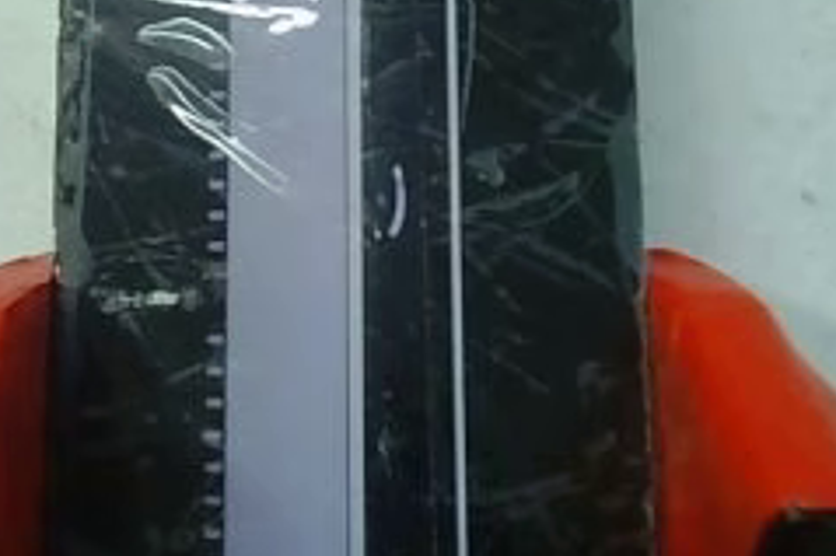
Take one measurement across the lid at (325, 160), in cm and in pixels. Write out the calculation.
Physical span ≈ 5.7 cm
Opposite edges: (61, 172), (631, 148)
Span in the image = √((631 − 61)² + (172 − 148)²) = 571 px
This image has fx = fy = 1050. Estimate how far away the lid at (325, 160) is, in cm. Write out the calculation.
Distance = focal length × physical span ÷ span in the image = 1050 × 5.7 ÷ 571 = 10.5 cm
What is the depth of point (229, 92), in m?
0.105
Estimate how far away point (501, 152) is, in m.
0.102
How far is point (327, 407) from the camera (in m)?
0.100
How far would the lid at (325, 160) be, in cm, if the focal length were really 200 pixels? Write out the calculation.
Distance = focal length × physical span ÷ span in the image = 200 × 5.7 ÷ 571 = 2.0 cm
